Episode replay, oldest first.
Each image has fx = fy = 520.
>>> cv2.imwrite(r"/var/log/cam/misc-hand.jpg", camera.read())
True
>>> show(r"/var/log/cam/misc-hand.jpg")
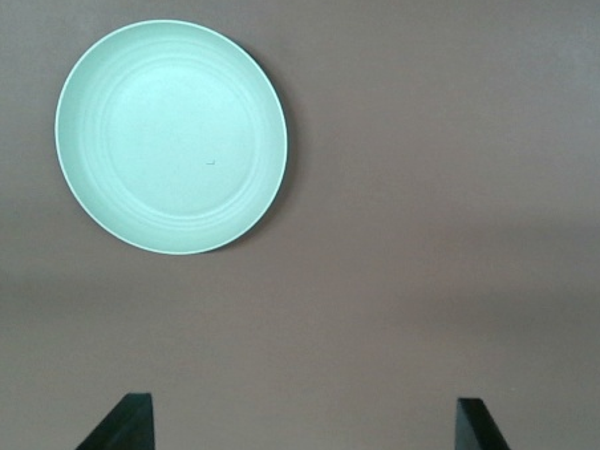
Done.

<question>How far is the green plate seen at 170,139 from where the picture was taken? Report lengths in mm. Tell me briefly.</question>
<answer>Looks like 528 mm.</answer>
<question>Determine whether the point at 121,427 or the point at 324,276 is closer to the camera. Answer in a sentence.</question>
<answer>I'd say the point at 121,427.</answer>
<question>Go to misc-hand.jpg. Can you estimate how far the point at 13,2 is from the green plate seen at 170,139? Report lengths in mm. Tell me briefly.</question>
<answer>Around 197 mm.</answer>
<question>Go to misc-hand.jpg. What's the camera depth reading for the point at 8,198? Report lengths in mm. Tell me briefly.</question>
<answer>Maybe 563 mm.</answer>
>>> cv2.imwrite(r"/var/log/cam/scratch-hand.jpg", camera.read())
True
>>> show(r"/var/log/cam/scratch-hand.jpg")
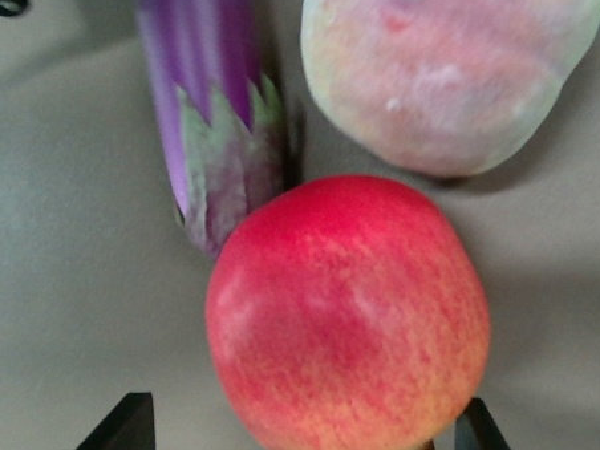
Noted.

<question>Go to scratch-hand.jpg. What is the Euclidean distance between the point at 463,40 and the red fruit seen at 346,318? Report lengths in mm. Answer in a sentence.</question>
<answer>The distance is about 63 mm.</answer>
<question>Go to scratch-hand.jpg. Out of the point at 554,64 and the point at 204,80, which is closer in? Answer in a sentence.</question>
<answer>I'd say the point at 554,64.</answer>
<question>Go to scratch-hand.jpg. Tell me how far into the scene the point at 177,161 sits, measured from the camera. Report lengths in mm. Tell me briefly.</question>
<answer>167 mm or so.</answer>
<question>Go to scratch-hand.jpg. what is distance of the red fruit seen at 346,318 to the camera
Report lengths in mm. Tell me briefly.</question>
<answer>115 mm, roughly.</answer>
